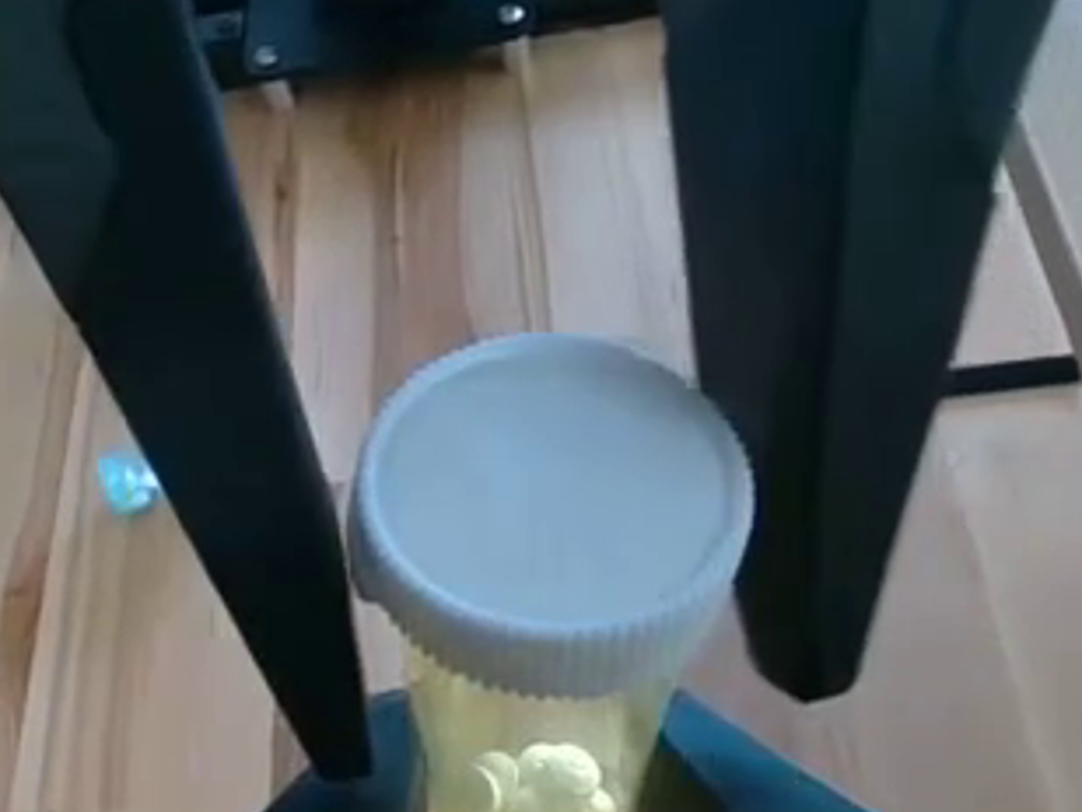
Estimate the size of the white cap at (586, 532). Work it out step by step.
True size ≈ 2.6 cm
Edge pixels: (377, 428), (724, 601)
Apparent size = √((724 − 377)² + (601 − 428)²) = 388 px
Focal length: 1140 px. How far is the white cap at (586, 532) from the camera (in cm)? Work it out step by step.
Depth = focal length × true size ÷ apparent size = 1140 × 2.6 ÷ 388 = 7.6 cm
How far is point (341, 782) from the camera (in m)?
0.084
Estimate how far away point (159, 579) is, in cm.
39.5
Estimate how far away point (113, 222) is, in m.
0.069
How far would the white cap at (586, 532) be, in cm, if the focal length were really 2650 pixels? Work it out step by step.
Depth = focal length × true size ÷ apparent size = 2650 × 2.6 ÷ 388 = 17.8 cm
